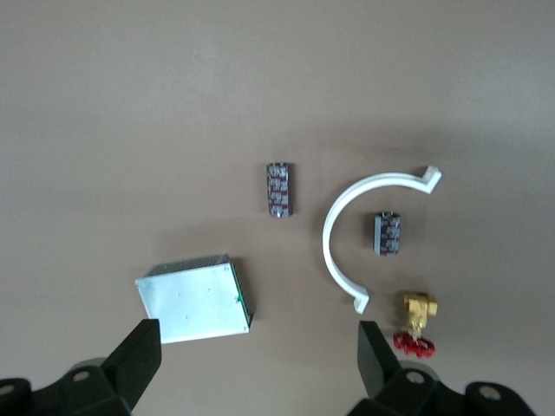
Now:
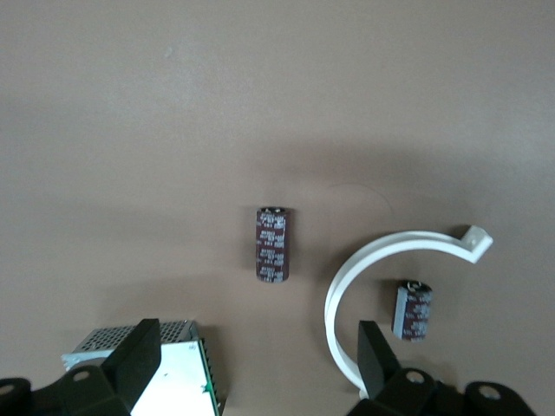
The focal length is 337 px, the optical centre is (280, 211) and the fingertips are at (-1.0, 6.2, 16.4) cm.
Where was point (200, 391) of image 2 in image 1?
[234, 301]
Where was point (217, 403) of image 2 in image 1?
[247, 313]
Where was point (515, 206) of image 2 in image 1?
[461, 149]
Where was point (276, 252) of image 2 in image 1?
[282, 194]
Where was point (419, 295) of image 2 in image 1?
[390, 220]
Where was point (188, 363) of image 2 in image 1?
[224, 281]
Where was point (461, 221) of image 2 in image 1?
[421, 163]
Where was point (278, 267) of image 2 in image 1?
[285, 205]
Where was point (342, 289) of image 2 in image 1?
[333, 218]
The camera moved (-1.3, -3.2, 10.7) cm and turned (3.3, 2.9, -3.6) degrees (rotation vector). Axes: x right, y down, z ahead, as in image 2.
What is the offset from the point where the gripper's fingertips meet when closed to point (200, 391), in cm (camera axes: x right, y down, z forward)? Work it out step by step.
Same point in image 1: (234, 301)
Lens distortion: small
Without the rotation = (234, 301) rotated by (-3.3, -2.9, 3.6) degrees = (209, 319)
Shift in y = 319 - 391 = -72 px
Pixels from centre = 319 - 211 = 108 px
Depth = (focal length × move down - pixels from centre × move ahead) / shift = (337 × (-3.2) - 108 × 10.7) / (-72) = (-1078.4 - 1155.6) / (-72) = -2234 / (-72) = 31.0 cm
Right of the camera ≈ -7.4 cm
Down from the camera ≈ 16.7 cm
Offset = (right, down, depth) - fingertips = (-7.4, 16.7, 31.0) - (-1.0, 6.2, 16.4) = (-6.4, 10.5, 14.6) cm
Between the fingers? no
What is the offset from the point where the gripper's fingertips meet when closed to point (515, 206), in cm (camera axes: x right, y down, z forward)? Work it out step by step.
Same point in image 1: (461, 149)
Lens distortion: small
Without the rotation = (461, 149) rotated by (-3.3, -2.9, 3.6) degrees = (441, 181)
Shift in x = 441 - 515 = -74 px
Pixels from centre = 441 - 280 = 161 px
Depth = (focal length × move right - pixels from centre × move ahead) / shift = (337 × (-1.3) - 161 × 10.7) / (-74) = (-438.1 - 1722.7) / (-74) = -2160.8 / (-74) = 29.2 cm
Right of the camera ≈ 20.6 cm
Down from the camera ≈ -0.4 cm
Offset = (right, down, depth) - fingertips = (20.6, -0.4, 29.2) - (-1.0, 6.2, 16.4) = (21.6, -6.6, 12.8) cm
Between the fingers? no
